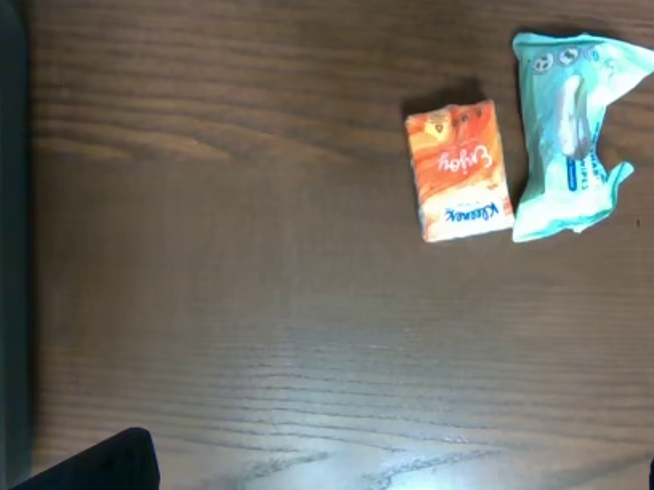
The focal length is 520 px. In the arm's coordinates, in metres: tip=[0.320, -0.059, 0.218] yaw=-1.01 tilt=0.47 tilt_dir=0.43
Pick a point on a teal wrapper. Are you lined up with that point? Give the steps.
Teal wrapper: at (585, 68)
Where the gripper would land: (376, 332)
Offset right in the image ≈ 0.112 m
Offset up in the image ≈ 0.150 m
Image right, in the arm's axes = (cos(yaw), sin(yaw)) = (cos(-1.01), sin(-1.01)) = (0.532, -0.847)
Image up, in the arm's axes = (-sin(yaw), cos(yaw)) = (0.847, 0.532)
Move = offset right × image right + offset up × image up = 0.112 × (0.532, -0.847) + 0.150 × (0.847, 0.532) = (0.187, -0.015) m
Target = tip + move = (0.320, -0.059) + (0.187, -0.015) = (0.507, -0.074) m
Distance to move = √(0.187² + (-0.015)²) = 0.188 m
Lined up (within 0.02 m)? 0.188 ≥ 0.02, so no
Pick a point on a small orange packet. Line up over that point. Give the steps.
Small orange packet: at (454, 132)
Where the gripper would land: (376, 332)
Offset right in the image ≈ 0.041 m
Offset up in the image ≈ 0.117 m
Image right, in the arm's axes = (cos(yaw), sin(yaw)) = (cos(-1.01), sin(-1.01)) = (0.532, -0.847)
Image up, in the arm's axes = (-sin(yaw), cos(yaw)) = (0.847, 0.532)
Move = offset right × image right + offset up × image up = 0.041 × (0.532, -0.847) + 0.117 × (0.847, 0.532) = (0.121, 0.028) m
Target = tip + move = (0.320, -0.059) + (0.121, 0.028) = (0.441, -0.031) m
Distance to move = √(0.121² + 0.028²) = 0.124 m
Already lined up (within 0.02 m)? 0.124 ≥ 0.02, so no
